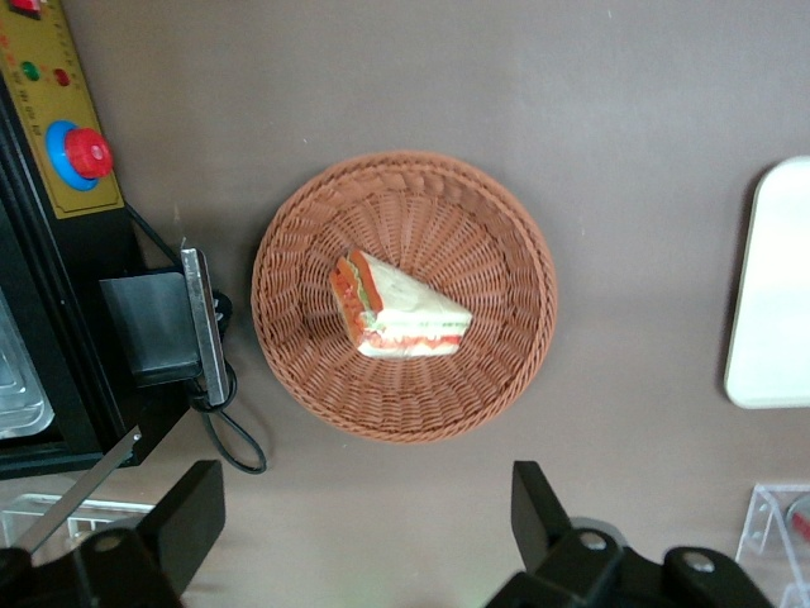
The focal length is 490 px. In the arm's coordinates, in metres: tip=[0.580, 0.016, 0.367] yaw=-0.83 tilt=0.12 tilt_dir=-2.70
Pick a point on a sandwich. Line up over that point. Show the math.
Sandwich: pixel (399, 310)
Going straight down, the gripper lands at: (404, 277)
Offset right in the picture ≈ -0.003 m
Offset up in the picture ≈ -0.016 m
Picture right, in the arm's axes = (cos(yaw), sin(yaw)) = (cos(-0.83), sin(-0.83)) = (0.675, -0.738)
Picture up, in the arm's axes = (-sin(yaw), cos(yaw)) = (0.738, 0.675)
Move = offset right · picture right + offset up · picture up = -0.003 · (0.675, -0.738) + (-0.016) · (0.738, 0.675) = (-0.014, -0.009) m
New position = tip + move = (0.580, 0.016) + (-0.014, -0.009) = (0.566, 0.007) m
Length of the move = √((-0.014)² + (-0.009)²) = 0.017 m
Lined up already (within 0.02 m)? 0.017 < 0.02, so yes
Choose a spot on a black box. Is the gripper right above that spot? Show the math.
Black box: pixel (158, 327)
Going straight down, the gripper lands at: (404, 277)
Offset right in the picture ≈ -0.243 m
Offset up in the picture ≈ -0.050 m
Picture right, in the arm's axes = (cos(yaw), sin(yaw)) = (cos(-0.83), sin(-0.83)) = (0.675, -0.738)
Picture up, in the arm's axes = (-sin(yaw), cos(yaw)) = (0.738, 0.675)
Move = offset right · picture right + offset up · picture up = -0.243 · (0.675, -0.738) + (-0.050) · (0.738, 0.675) = (-0.201, 0.146) m
New position = tip + move = (0.580, 0.016) + (-0.201, 0.146) = (0.379, 0.162) m
Length of the move = √((-0.201)² + 0.146²) = 0.248 m
Lined up (within 0.02 m)? 0.248 ≥ 0.02, so no
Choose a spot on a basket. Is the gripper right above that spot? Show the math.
Basket: pixel (506, 253)
Going straight down, the gripper lands at: (404, 277)
Offset right in the picture ≈ 0.101 m
Offset up in the picture ≈ 0.014 m
Picture right, in the arm's axes = (cos(yaw), sin(yaw)) = (cos(-0.83), sin(-0.83)) = (0.675, -0.738)
Picture up, in the arm's axes = (-sin(yaw), cos(yaw)) = (0.738, 0.675)
Move = offset right · picture right + offset up · picture up = 0.101 · (0.675, -0.738) + 0.014 · (0.738, 0.675) = (0.079, -0.065) m
New position = tip + move = (0.580, 0.016) + (0.079, -0.065) = (0.659, -0.049) m
Length of the move = √(0.079² + (-0.065)²) = 0.102 m
Lined up (within 0.02 m)? 0.102 ≥ 0.02, so no
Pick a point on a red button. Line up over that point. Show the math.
Red button: pixel (79, 155)
Going straight down, the gripper lands at: (404, 277)
Offset right in the picture ≈ -0.275 m
Offset up in the picture ≈ 0.110 m
Picture right, in the arm's axes = (cos(yaw), sin(yaw)) = (cos(-0.83), sin(-0.83)) = (0.675, -0.738)
Picture up, in the arm's axes = (-sin(yaw), cos(yaw)) = (0.738, 0.675)
Move = offset right · picture right + offset up · picture up = -0.275 · (0.675, -0.738) + 0.110 · (0.738, 0.675) = (-0.104, 0.277) m
New position = tip + move = (0.580, 0.016) + (-0.104, 0.277) = (0.476, 0.293) m
Length of the move = √((-0.104)² + 0.277²) = 0.296 m
Lined up already (within 0.02 m)? 0.296 ≥ 0.02, so no
